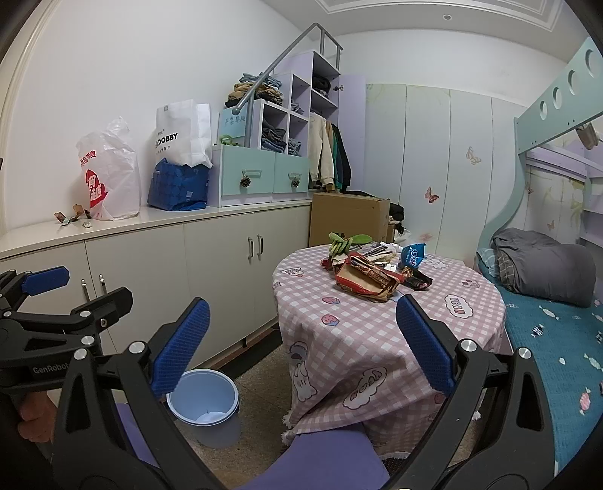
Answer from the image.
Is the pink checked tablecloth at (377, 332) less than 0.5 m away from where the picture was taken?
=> Yes
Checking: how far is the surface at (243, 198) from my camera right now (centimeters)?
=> Roughly 115 cm from the viewpoint.
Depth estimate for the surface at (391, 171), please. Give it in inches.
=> The camera is 72 in from the surface at (391, 171).
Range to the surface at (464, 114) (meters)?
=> Maybe 1.40 m.
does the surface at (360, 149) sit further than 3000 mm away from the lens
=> No
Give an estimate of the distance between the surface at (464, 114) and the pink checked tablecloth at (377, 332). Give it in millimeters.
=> That's roughly 1988 mm.
